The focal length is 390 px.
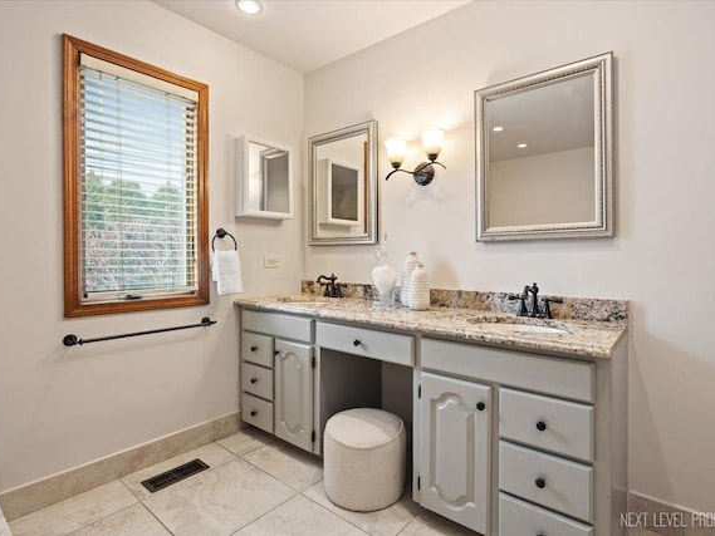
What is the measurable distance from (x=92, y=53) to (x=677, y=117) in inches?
109

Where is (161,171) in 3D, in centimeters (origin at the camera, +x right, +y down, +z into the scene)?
(-114, -56, 232)

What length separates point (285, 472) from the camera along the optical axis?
2.16 metres

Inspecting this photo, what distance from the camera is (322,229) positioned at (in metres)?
2.96

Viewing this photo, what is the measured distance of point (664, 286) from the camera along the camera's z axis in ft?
5.45

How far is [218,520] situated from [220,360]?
1022mm

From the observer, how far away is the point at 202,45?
250 centimetres

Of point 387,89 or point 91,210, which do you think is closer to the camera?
point 91,210

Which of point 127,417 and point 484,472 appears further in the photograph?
point 127,417

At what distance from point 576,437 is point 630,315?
2.41 ft

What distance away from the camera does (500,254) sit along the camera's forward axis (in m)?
2.11

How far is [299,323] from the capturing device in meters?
2.26

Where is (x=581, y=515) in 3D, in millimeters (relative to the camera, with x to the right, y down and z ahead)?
(755, 835, 1313)

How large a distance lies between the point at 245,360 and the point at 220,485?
0.79 m

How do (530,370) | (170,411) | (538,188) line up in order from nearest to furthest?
1. (530,370)
2. (538,188)
3. (170,411)

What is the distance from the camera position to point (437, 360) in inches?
65.8

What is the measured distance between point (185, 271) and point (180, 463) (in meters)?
1.11

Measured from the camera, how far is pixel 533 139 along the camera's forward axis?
1987 mm

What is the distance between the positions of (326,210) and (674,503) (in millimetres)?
2478

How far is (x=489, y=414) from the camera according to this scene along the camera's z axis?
59.8 inches

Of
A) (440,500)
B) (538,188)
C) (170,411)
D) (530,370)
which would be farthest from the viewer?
(170,411)

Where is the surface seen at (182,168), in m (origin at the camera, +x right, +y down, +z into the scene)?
(-1.06, -0.60, 2.42)
